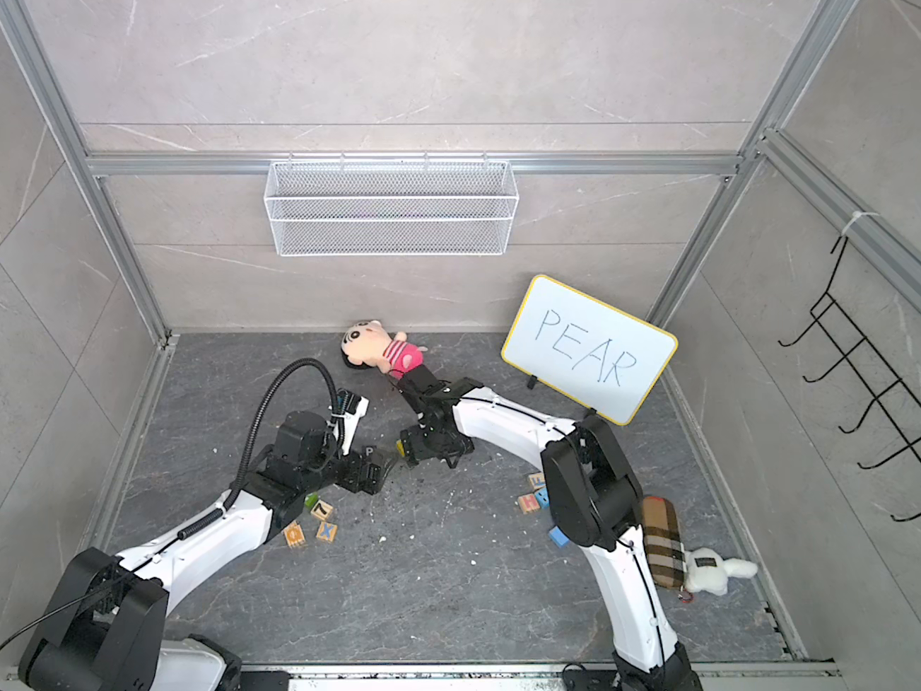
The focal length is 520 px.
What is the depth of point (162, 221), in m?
1.042
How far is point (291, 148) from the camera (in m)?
0.926
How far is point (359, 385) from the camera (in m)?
1.128
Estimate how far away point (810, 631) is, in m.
0.836
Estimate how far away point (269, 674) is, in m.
0.771
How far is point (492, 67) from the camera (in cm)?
82.6
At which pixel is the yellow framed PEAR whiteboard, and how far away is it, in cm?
(613, 363), 101.9 cm
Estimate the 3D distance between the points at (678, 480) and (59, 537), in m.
1.139
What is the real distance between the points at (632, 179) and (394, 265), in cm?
49.1
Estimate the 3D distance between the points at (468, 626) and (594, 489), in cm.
36.5
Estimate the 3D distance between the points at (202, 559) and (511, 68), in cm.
83.6
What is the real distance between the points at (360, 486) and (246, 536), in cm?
22.4
